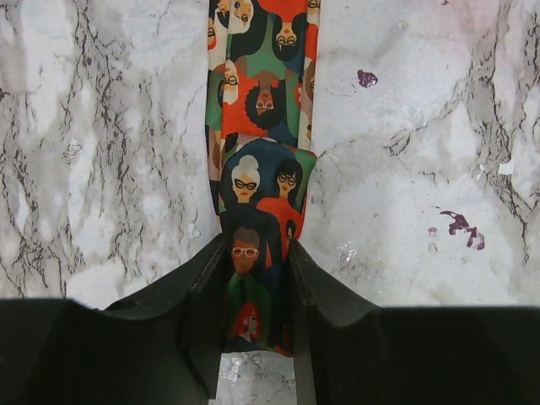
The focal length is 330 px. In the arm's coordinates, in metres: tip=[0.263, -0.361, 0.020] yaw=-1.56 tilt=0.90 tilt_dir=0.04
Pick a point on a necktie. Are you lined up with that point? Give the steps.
Necktie: pixel (261, 40)
Where the gripper would land, going straight down: (258, 248)
Gap right in the image ≈ 0.003 m
Gap up in the image ≈ 0.089 m
Image right, in the arm's axes = (cos(yaw), sin(yaw)) = (cos(-1.56), sin(-1.56)) = (0.011, -1.000)
Image up, in the arm's axes = (-sin(yaw), cos(yaw)) = (1.000, 0.011)
Move = gap right · image right + gap up · image up = 0.003 · (0.011, -1.000) + 0.089 · (1.000, 0.011) = (0.089, -0.002) m
Goal = tip + move = (0.263, -0.361) + (0.089, -0.002) = (0.352, -0.363) m
Distance to move = √(0.089² + (-0.002)²) = 0.089 m
Lined up (within 0.02 m)? 0.089 ≥ 0.02, so no
